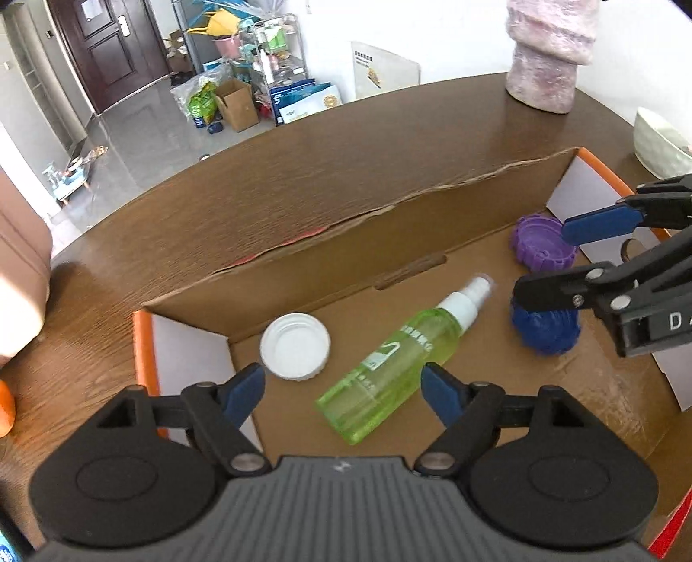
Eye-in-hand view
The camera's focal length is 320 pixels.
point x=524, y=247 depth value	7.9 inches
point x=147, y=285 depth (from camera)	9.4 inches
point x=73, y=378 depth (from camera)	7.7 inches
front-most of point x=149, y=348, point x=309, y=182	point x=149, y=348
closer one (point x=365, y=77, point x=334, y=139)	point x=334, y=139
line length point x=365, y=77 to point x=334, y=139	40.4 inches
